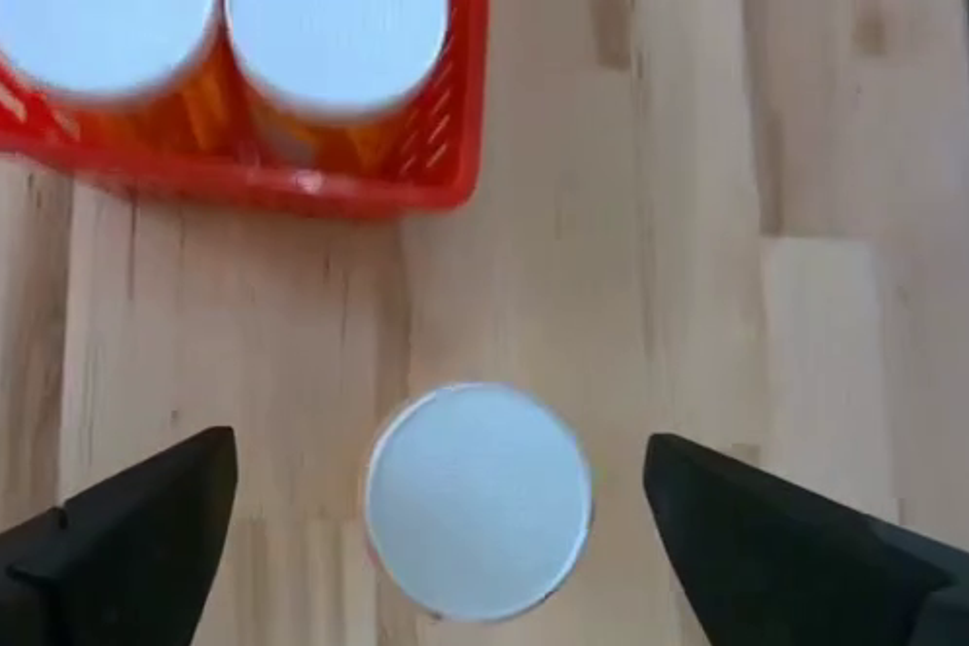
What's the distance between the gripper's fingertips and the white cap at (477,501)? Tell me briefly. -> About 1.6 cm from the white cap at (477,501).
